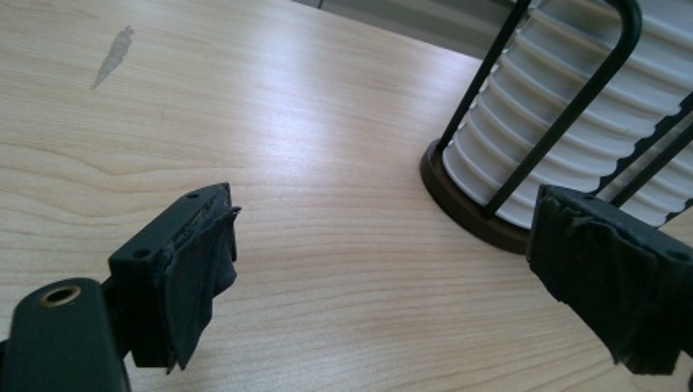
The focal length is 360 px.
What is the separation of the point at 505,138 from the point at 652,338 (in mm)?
140

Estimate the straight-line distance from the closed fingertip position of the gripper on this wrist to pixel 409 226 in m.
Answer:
0.089

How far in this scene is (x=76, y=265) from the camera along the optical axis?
12.2 centimetres

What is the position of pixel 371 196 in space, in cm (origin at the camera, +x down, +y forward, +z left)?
(0.0, 20.7, -1.5)

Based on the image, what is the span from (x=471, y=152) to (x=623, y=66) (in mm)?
82

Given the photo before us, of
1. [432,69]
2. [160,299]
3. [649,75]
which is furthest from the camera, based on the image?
[432,69]

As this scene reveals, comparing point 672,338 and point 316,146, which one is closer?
point 672,338

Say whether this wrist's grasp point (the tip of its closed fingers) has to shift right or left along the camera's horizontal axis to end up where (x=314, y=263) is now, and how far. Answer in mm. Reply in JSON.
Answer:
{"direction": "left", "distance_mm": 24}

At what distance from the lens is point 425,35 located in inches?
68.41

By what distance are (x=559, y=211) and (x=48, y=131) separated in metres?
0.206

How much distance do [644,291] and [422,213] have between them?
0.146m

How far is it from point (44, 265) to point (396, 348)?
0.129 metres

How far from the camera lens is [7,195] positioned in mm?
132

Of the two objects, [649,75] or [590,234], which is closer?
[590,234]

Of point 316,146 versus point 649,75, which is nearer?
point 649,75

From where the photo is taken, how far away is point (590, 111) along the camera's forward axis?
0.161 metres

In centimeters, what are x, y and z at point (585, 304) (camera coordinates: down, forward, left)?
(2.5, 8.0, -5.5)

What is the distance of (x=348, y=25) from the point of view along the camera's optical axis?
445 millimetres

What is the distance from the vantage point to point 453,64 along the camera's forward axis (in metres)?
0.484

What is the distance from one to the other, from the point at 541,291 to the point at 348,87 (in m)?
0.214

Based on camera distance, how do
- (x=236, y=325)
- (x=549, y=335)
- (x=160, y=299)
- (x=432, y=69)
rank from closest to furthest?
(x=160, y=299)
(x=236, y=325)
(x=549, y=335)
(x=432, y=69)

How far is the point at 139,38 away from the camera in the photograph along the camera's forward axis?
251 mm

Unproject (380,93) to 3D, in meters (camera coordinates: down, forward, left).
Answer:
(-0.093, 0.321, -0.030)

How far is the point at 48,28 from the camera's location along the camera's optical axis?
0.221 meters

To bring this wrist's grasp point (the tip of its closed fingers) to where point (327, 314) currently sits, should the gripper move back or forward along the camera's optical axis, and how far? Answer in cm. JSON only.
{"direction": "forward", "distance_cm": 2.7}

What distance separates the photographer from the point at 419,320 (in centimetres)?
15.4

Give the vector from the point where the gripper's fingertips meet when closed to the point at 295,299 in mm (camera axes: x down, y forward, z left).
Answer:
(34, 27, 30)
